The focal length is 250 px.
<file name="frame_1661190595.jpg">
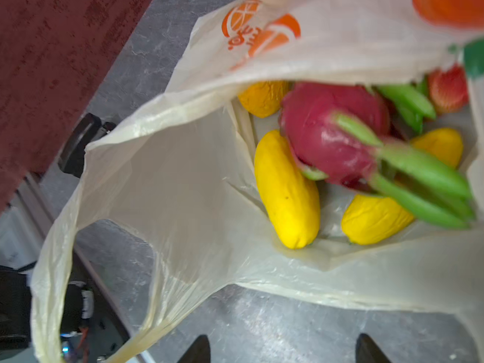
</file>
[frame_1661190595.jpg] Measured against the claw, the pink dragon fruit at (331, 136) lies right.
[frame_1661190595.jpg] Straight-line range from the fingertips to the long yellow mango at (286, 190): 15 centimetres.
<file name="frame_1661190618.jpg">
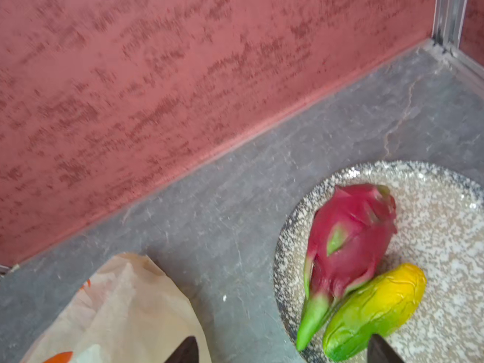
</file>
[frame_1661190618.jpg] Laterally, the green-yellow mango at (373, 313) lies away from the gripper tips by 9 centimetres right.
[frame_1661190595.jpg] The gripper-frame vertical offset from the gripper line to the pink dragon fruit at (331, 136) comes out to 5 centimetres up.
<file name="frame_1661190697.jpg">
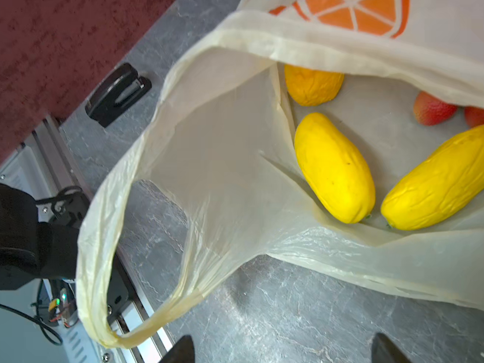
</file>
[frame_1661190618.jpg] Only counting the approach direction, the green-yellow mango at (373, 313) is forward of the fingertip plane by 11 centimetres.
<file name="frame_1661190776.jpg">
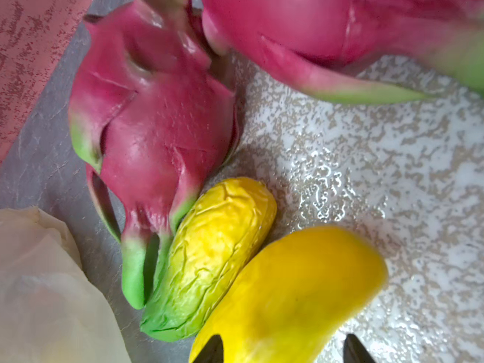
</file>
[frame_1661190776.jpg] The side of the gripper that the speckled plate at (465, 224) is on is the right.
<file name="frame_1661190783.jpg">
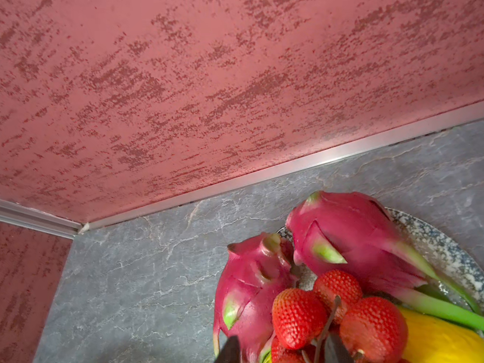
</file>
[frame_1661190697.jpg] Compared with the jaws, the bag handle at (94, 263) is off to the left.
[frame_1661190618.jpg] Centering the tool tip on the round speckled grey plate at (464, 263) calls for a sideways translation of 20 centimetres right.
